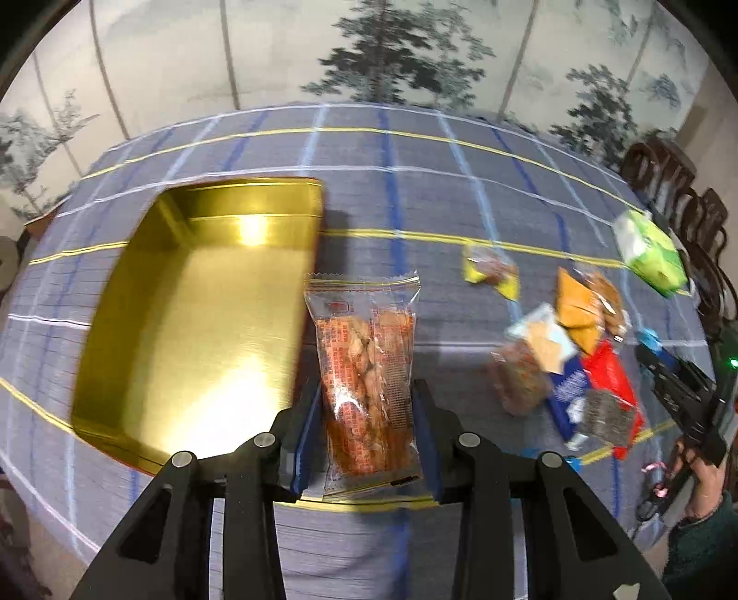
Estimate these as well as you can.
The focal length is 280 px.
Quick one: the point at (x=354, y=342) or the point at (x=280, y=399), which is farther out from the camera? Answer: The point at (x=280, y=399).
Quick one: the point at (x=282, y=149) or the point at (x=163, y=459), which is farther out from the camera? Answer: The point at (x=282, y=149).
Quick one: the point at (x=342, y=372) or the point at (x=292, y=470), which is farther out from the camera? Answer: The point at (x=342, y=372).
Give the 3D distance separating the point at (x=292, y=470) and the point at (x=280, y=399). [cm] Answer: 12.0 cm.
